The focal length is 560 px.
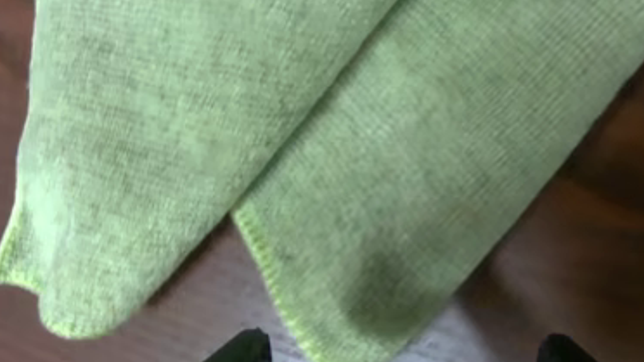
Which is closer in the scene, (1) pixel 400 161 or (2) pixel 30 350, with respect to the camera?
(1) pixel 400 161

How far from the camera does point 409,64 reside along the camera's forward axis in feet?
0.39

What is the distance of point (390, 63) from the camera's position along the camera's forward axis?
122mm

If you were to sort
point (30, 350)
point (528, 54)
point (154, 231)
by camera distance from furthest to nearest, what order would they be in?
1. point (30, 350)
2. point (154, 231)
3. point (528, 54)

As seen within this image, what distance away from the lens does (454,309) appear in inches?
4.89

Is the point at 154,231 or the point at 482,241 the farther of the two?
the point at 154,231

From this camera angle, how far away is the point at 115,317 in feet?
0.49

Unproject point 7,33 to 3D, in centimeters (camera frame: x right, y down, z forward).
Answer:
(-9.8, -4.7, 19.2)

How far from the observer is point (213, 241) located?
15.4cm

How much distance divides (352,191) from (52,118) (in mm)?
84

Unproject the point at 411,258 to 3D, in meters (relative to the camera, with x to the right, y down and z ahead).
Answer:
(0.019, 0.017, 0.118)

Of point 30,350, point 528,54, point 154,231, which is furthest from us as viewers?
point 30,350

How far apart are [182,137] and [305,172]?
2.9cm

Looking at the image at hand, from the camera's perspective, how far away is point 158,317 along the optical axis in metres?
0.16

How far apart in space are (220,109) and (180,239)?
3.4cm

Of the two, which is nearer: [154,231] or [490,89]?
[490,89]

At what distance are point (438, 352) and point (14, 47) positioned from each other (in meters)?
0.16

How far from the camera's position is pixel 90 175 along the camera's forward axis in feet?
0.48

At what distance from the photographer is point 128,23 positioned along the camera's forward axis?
14.5 cm

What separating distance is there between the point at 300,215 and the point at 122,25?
0.215 feet

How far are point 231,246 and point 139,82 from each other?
0.153ft

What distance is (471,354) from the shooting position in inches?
4.80

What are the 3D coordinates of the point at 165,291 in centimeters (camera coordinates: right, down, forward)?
(-4.2, 3.0, 16.1)
